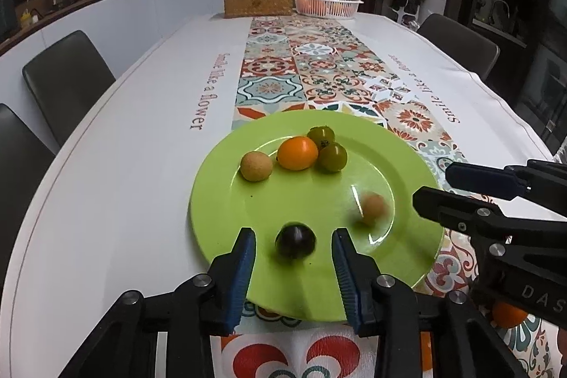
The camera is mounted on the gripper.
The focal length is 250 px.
the small orange @ (297, 153) aperture needed - 38 millimetres.
the dark fruit @ (295, 242) width across - 27 millimetres.
which nearer the green plate or the small orange @ (297, 153) - The green plate.
camera-to-dark fruit @ (295, 242) distance - 154 millimetres.
